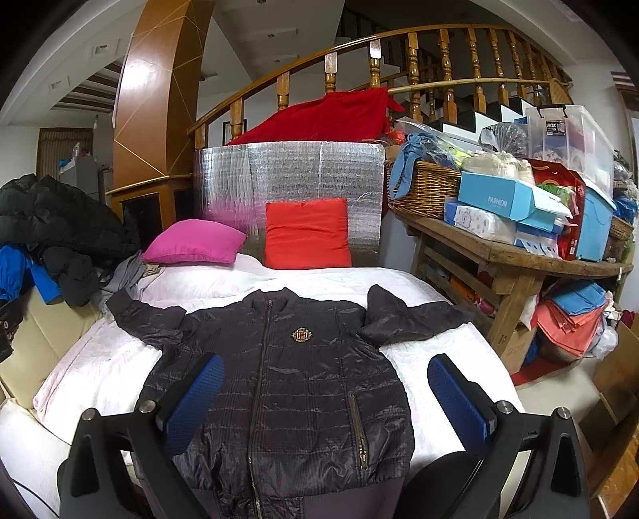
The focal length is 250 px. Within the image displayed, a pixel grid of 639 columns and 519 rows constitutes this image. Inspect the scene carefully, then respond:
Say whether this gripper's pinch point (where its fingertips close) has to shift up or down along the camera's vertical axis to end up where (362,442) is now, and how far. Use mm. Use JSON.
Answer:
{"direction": "down", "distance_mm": 206}

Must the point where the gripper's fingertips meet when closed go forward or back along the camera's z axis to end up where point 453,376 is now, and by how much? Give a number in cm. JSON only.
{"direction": "back", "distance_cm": 4.1}

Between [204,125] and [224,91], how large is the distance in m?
3.540

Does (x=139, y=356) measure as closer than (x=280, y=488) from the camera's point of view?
No

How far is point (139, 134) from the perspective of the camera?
78.3 centimetres

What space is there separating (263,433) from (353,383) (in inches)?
7.45

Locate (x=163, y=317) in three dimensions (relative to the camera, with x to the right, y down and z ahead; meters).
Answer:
(-0.434, 0.101, 0.560)

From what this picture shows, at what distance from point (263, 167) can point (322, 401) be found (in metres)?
1.106

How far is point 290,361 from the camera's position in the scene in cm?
48.4

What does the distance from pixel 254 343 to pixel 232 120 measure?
1172 mm

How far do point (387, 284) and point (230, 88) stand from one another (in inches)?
179.70

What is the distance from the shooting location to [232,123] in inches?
41.37

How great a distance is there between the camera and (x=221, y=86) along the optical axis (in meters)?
3.020

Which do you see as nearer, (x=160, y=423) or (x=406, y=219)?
(x=160, y=423)

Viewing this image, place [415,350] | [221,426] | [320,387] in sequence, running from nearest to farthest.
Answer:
[221,426], [320,387], [415,350]

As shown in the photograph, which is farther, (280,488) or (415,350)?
(415,350)

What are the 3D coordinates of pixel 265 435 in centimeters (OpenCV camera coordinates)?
(-8.7, 23.3, 30.9)

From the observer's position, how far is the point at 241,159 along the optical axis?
1081 millimetres

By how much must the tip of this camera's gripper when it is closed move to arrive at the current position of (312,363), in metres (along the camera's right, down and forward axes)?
(-0.023, 0.131, 0.350)

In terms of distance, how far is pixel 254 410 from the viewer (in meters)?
0.353

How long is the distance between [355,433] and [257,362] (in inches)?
9.77

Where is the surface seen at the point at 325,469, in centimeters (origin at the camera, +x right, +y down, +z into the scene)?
(0.3, 26.5, 27.0)

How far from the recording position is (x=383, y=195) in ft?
3.849

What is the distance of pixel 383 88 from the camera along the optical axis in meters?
0.986

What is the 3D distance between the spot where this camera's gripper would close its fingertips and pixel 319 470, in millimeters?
267

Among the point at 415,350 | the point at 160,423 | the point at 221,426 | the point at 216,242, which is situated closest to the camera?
the point at 160,423

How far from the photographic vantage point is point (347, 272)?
3.246ft
